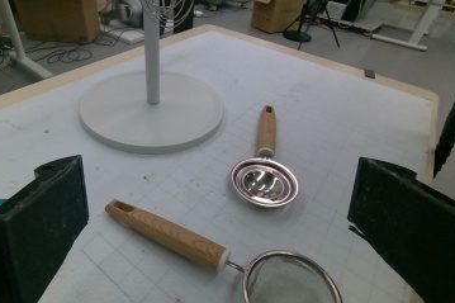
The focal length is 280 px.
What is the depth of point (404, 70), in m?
2.369
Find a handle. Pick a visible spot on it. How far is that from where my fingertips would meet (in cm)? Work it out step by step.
Where the fingertips would meet: pixel (213, 169), depth ≈ 11.4 cm
Handle: pixel (183, 241), depth ≈ 22.7 cm
Ahead = object depth − fingertip depth = 22.7 − 11.4 = 11.3 cm
Right of the fingertips ≈ -1.6 cm
Down from the fingertips ≈ 6.7 cm
Distance = √(ahead² + right² + down²) = √(11.3² + (-1.6)² + 6.7²) = 13.2 cm
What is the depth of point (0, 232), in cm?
5.3
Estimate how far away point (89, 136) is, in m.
0.353
